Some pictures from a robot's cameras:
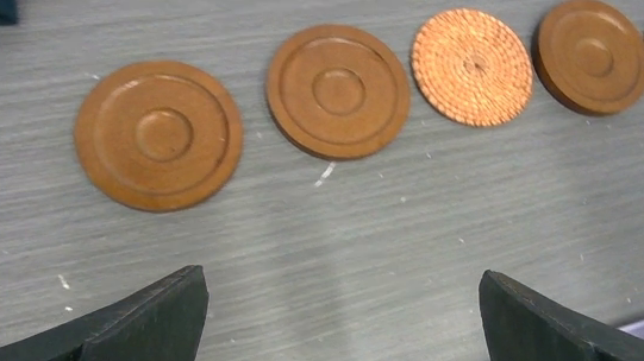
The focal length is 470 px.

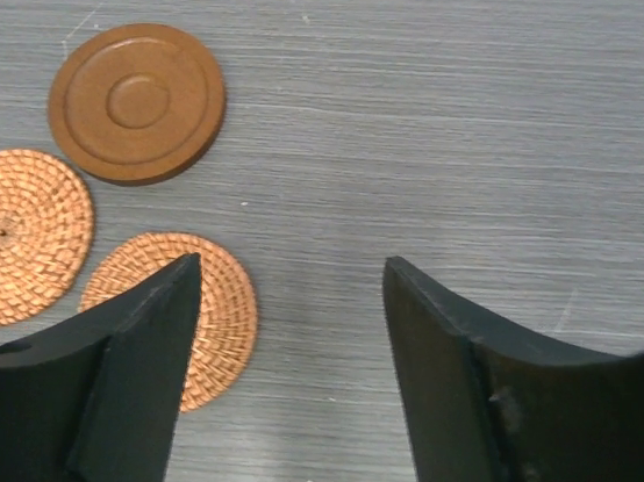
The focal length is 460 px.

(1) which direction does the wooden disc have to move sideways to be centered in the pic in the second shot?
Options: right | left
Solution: right
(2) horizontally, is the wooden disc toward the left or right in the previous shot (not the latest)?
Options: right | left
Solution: right
